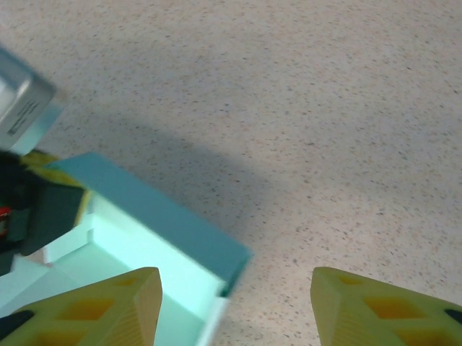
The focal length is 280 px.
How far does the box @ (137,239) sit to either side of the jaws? Just about 3.3 in to the left.
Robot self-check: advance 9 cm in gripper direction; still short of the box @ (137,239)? Yes
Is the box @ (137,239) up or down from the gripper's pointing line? Go down.
